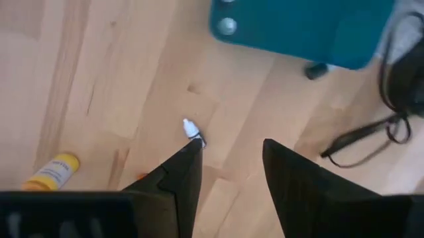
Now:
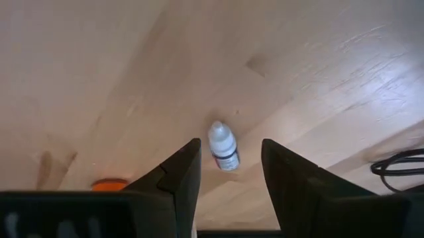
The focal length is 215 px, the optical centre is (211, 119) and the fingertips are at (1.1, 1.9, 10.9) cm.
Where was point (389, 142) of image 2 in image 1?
[316, 125]
